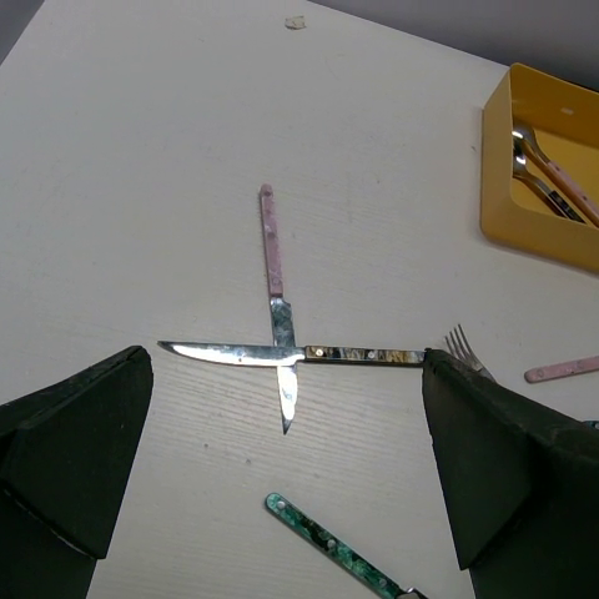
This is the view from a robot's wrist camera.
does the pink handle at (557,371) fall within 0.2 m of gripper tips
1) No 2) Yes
1) No
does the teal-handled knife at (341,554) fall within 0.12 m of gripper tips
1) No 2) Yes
1) No
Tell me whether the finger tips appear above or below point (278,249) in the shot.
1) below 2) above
1) below
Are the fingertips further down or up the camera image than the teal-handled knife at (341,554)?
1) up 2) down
1) up
